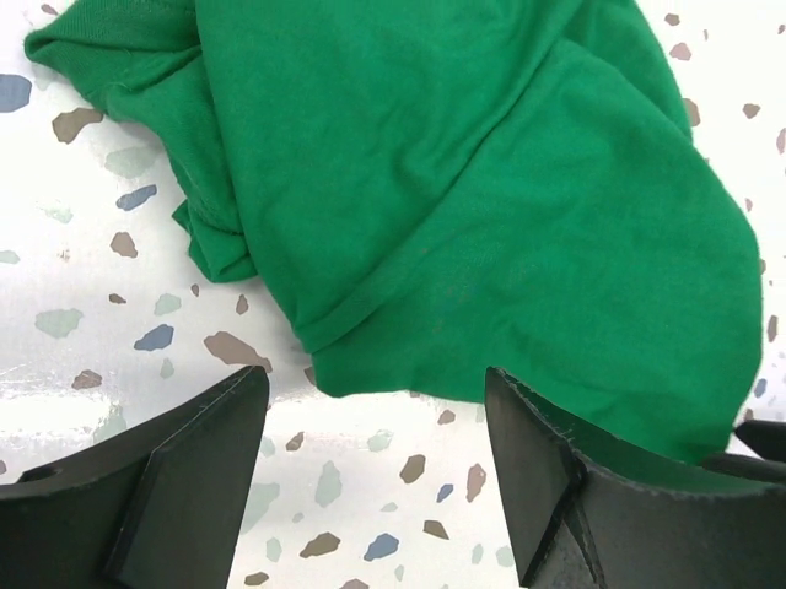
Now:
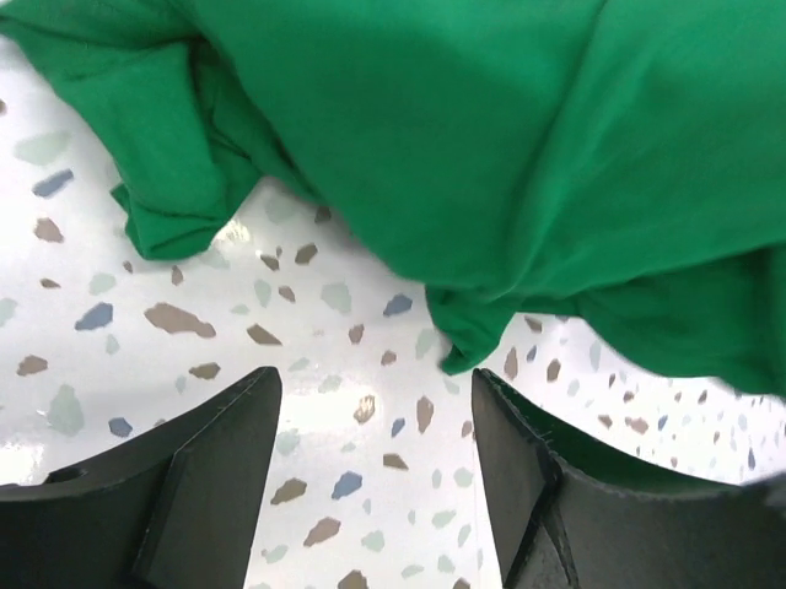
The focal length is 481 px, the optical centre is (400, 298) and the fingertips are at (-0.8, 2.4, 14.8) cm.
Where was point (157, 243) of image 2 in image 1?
[227, 265]
